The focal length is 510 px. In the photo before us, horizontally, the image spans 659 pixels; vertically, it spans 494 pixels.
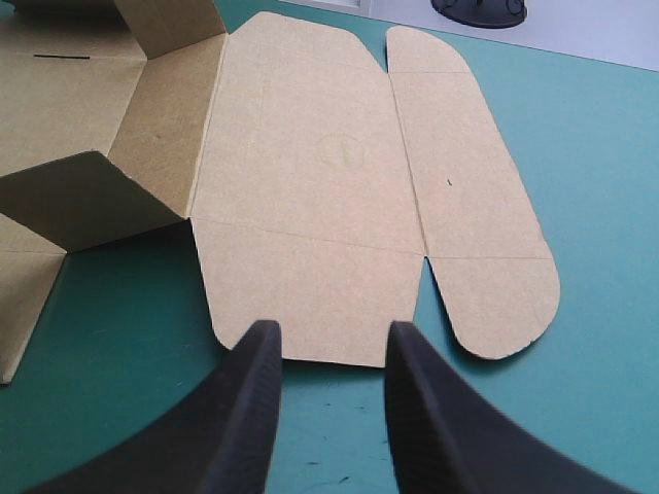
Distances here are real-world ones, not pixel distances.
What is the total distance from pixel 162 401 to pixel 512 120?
0.426 meters

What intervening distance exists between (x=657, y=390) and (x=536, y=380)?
3.01 inches

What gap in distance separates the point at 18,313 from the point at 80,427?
9.3cm

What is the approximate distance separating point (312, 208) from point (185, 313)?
0.130 m

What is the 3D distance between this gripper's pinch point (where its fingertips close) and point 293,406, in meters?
0.198

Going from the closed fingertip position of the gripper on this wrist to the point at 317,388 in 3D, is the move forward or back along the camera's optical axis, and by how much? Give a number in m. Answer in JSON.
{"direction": "forward", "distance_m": 0.190}

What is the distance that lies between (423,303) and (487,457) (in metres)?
0.300

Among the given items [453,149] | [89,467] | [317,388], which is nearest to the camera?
[89,467]

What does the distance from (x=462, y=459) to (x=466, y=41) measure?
25.85 inches

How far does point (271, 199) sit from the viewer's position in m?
0.406

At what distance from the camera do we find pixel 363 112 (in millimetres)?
520

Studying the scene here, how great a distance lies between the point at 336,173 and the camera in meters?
0.448

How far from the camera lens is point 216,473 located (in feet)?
0.204

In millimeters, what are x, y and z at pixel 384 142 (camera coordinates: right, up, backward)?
(54, 78, -492)

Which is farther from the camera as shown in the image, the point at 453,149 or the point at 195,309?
the point at 453,149

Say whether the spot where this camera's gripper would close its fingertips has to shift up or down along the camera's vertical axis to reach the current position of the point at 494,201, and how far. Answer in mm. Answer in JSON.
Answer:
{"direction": "up", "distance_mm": 51}

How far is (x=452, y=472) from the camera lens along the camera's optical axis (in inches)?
2.58

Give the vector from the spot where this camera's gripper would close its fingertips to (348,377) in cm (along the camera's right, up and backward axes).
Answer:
(1.1, -6.4, -19.7)

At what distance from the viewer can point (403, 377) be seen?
0.329ft

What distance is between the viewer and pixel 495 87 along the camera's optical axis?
576 mm

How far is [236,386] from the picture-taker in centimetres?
8.7

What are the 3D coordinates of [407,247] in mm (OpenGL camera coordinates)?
(62, -19, -397)

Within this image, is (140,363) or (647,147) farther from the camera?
(647,147)

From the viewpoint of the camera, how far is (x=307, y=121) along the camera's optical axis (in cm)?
48.3

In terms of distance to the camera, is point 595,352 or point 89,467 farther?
point 595,352

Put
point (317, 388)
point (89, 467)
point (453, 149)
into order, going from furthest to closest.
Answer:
point (453, 149)
point (317, 388)
point (89, 467)

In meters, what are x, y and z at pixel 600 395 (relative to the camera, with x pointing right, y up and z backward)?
(0.171, -0.108, -0.322)
